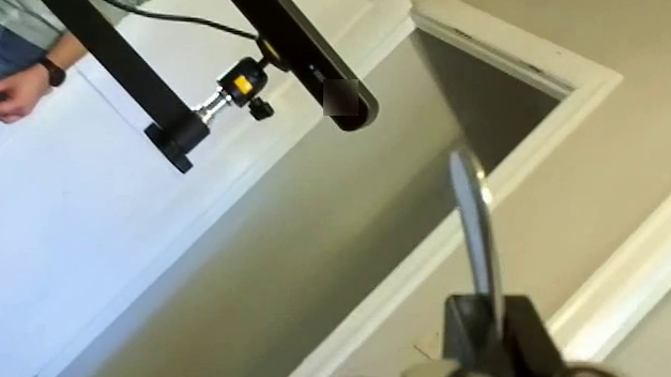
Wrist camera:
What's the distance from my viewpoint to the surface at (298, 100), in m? ~2.74 m
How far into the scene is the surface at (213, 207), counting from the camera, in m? ~2.79 m
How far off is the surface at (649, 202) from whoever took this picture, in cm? ~199 cm
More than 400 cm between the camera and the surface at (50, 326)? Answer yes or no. no
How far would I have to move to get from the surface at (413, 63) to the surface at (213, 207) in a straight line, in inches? ~36 in
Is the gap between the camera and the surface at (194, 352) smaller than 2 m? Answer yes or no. no
